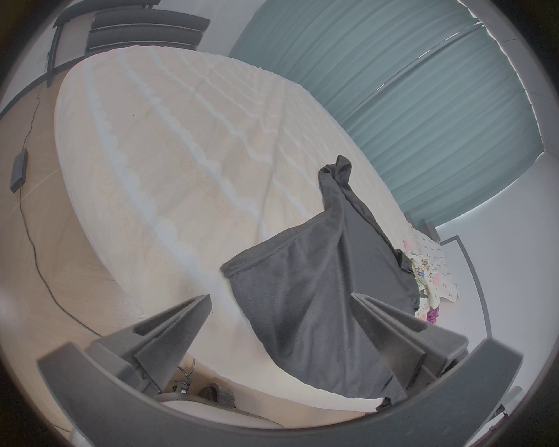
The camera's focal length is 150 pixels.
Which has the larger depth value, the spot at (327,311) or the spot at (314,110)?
The spot at (314,110).

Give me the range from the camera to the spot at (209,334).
Roughly 94 mm.

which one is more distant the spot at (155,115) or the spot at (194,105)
The spot at (194,105).

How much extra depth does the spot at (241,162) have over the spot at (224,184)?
Roughly 27 mm.

